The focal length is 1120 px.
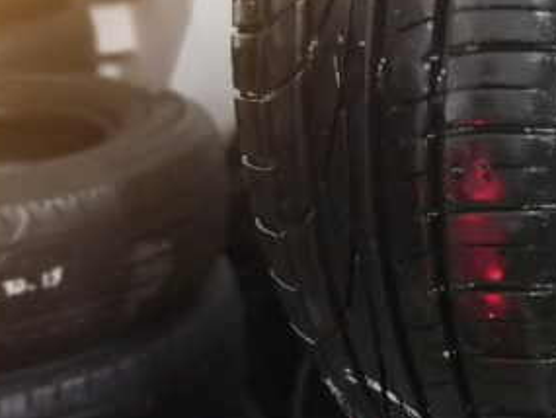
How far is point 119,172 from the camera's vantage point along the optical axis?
1055mm

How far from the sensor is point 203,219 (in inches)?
44.3

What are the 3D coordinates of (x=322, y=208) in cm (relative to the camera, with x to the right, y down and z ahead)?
(2, 0, 50)

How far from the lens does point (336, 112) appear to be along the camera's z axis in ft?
1.56

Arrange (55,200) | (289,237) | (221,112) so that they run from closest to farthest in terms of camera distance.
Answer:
(289,237), (55,200), (221,112)

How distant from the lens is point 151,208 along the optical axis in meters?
1.06

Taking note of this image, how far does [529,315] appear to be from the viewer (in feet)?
1.43

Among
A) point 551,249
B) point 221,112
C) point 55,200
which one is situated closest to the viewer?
point 551,249

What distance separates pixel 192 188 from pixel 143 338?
0.15 metres

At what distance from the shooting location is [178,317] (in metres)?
1.12

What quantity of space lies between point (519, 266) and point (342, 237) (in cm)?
9

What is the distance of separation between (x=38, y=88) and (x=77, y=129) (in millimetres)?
64

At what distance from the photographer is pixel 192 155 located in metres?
1.12

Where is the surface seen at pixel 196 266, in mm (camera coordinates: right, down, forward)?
(-77, 57, 1116)

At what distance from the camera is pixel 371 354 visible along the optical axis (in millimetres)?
519

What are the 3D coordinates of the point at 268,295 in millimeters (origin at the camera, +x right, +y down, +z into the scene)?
(-14, 139, 1816)

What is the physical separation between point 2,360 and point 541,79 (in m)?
0.72

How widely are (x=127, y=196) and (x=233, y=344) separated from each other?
0.74 ft

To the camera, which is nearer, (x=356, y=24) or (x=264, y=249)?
(x=356, y=24)

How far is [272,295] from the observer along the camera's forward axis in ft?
5.97

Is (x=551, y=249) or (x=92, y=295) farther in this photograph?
(x=92, y=295)

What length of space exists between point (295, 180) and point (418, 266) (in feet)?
0.25

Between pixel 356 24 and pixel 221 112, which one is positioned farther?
pixel 221 112
